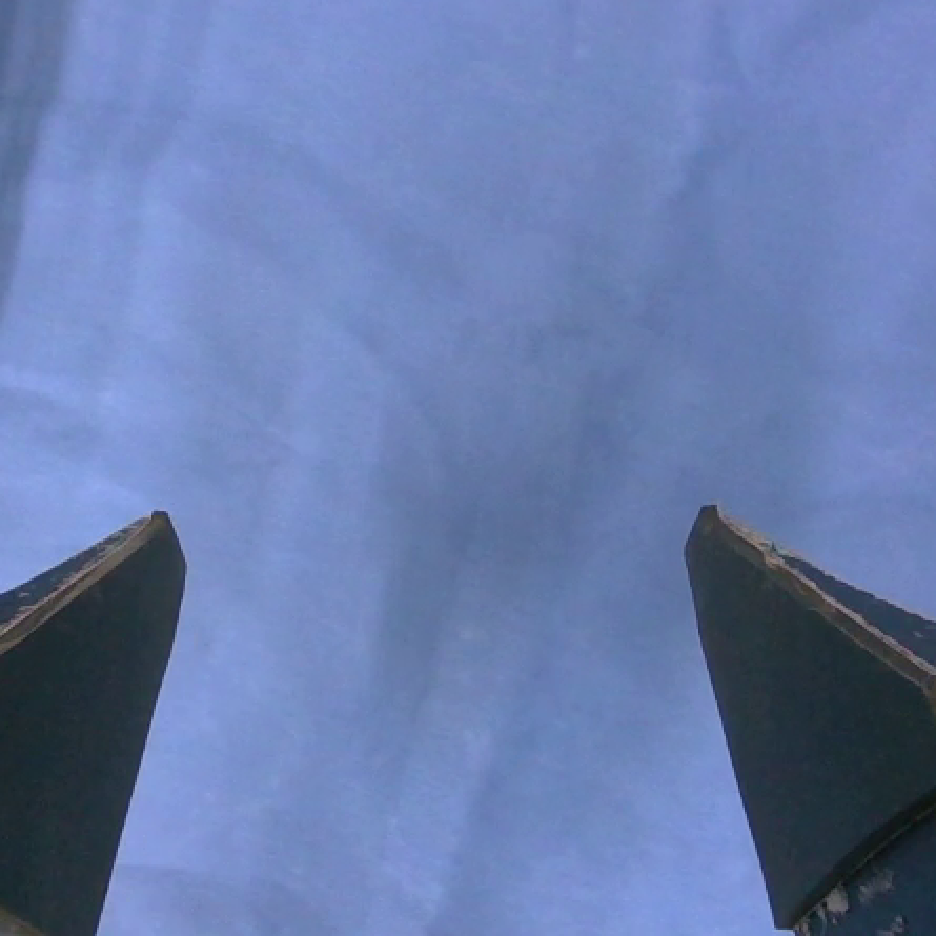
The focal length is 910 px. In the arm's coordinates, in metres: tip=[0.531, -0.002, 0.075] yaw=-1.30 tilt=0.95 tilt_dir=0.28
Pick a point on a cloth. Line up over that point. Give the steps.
Cloth: pixel (442, 247)
Spot straight below the gripper: (438, 522)
Gap right in the image ≈ 0.001 m
Gap up in the image ≈ 0.063 m
Image right, in the arm's axes = (cos(yaw), sin(yaw)) = (cos(-1.30), sin(-1.30)) = (0.267, -0.964)
Image up, in the arm's axes = (-sin(yaw), cos(yaw)) = (0.964, 0.267)
Move = gap right × image right + gap up × image up = 0.001 × (0.267, -0.964) + 0.063 × (0.964, 0.267) = (0.061, 0.016) m
Goal = tip + move = (0.531, -0.002) + (0.061, 0.016) = (0.592, 0.014) m
Distance to move = √(0.061² + 0.016²) = 0.063 m
Lined up before moving (within 0.02 m)? 0.063 ≥ 0.02, so no
